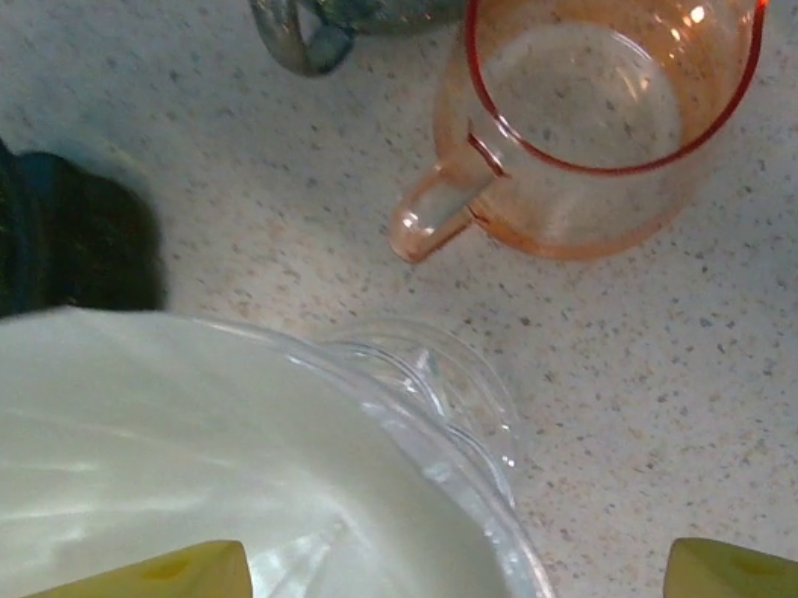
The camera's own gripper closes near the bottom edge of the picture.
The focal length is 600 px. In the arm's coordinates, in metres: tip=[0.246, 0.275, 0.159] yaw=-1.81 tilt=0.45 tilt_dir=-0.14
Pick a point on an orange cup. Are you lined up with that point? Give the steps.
Orange cup: pixel (610, 115)
Spot straight below the gripper: (472, 430)
Offset right in the picture ≈ 0.056 m
Offset up in the picture ≈ 0.125 m
Picture right, in the arm's axes = (cos(yaw), sin(yaw)) = (cos(-1.81), sin(-1.81)) = (-0.237, -0.972)
Picture up, in the arm's axes = (-sin(yaw), cos(yaw)) = (0.972, -0.237)
Move = offset right · picture right + offset up · picture up = 0.056 · (-0.237, -0.972) + 0.125 · (0.972, -0.237) = (0.108, -0.084) m
Goal = tip + move = (0.246, 0.275) + (0.108, -0.084) = (0.354, 0.191) m
Length of the move = √(0.108² + (-0.084)²) = 0.137 m
Lined up (within 0.02 m)? 0.137 ≥ 0.02, so no
